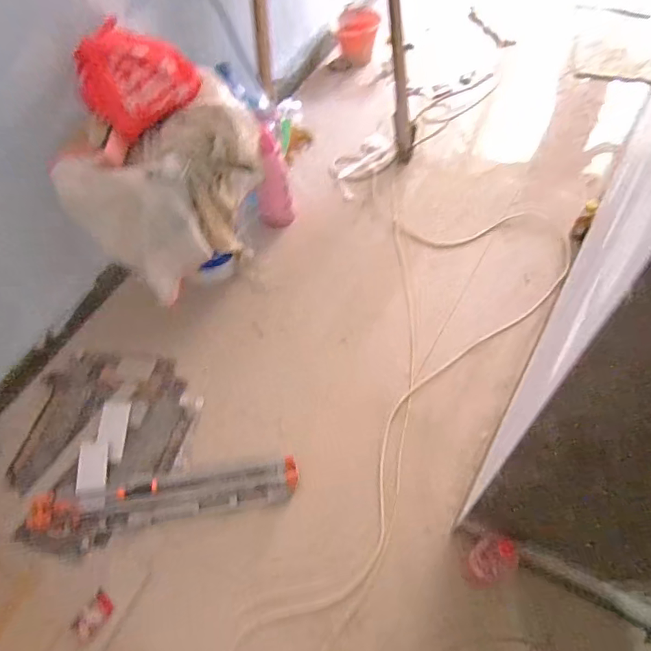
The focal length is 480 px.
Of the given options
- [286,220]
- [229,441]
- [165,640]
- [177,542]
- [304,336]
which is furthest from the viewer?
[286,220]

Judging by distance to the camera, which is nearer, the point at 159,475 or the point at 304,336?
the point at 159,475

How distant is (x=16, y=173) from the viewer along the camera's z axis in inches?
63.59

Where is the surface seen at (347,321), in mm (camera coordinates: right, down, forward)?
(83, -4, 1828)

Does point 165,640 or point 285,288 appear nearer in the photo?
point 165,640

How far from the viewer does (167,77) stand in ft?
4.84

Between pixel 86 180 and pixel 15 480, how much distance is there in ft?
3.13

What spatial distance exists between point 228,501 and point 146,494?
259 mm

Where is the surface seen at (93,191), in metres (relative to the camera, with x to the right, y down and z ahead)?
(-0.670, -0.374, 1.443)

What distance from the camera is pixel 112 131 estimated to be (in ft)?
4.56

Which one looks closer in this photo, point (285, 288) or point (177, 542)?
point (177, 542)

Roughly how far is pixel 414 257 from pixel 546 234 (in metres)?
0.61

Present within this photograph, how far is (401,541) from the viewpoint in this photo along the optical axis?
1321mm

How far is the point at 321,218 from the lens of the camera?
208.7 cm

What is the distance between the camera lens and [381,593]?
4.175ft

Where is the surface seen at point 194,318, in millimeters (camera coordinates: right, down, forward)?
(-478, -14, 1776)

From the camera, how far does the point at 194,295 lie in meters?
1.75

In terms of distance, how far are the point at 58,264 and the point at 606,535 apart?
1.84 m

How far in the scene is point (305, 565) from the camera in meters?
1.31

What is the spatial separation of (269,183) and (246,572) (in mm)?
1373

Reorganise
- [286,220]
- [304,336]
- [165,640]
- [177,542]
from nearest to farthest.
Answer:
[165,640] → [177,542] → [304,336] → [286,220]

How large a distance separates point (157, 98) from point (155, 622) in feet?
4.68

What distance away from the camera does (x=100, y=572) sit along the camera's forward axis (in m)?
1.31
